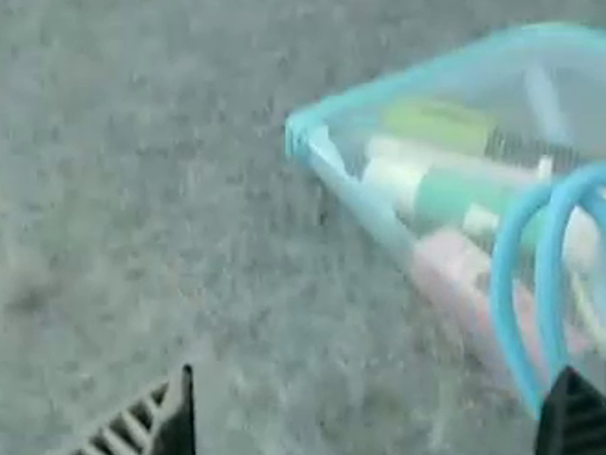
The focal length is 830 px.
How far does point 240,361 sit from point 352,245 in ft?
0.162

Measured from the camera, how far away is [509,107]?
0.274m

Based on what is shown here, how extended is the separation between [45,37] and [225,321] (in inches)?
6.55

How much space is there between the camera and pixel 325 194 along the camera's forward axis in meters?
0.265

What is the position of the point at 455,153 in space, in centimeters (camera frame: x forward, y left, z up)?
(26.7, -4.9, 2.3)

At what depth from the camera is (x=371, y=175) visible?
266 mm

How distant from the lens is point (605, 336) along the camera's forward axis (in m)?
0.219

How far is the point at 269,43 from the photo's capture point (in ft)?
1.027

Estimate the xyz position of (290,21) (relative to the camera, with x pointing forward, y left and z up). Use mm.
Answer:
(319, 5, 79)

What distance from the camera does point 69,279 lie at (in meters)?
0.263

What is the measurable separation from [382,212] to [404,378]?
56 mm

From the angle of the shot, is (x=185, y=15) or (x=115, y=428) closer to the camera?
(x=115, y=428)

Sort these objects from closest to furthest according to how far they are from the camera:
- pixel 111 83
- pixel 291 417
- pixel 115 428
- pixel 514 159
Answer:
pixel 115 428
pixel 291 417
pixel 514 159
pixel 111 83

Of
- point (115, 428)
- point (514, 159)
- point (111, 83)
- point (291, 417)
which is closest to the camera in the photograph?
point (115, 428)

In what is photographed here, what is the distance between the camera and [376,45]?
11.87 inches

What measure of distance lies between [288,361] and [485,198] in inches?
3.10

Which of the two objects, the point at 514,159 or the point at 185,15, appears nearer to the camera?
the point at 514,159

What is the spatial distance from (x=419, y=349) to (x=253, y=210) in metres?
0.073

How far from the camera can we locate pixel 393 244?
0.248 meters

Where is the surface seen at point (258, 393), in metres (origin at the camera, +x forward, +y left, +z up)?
(0.228, 0.012, -0.046)

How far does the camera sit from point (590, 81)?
0.274m

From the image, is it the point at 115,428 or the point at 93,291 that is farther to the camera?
the point at 93,291

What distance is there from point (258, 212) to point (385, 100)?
60 mm
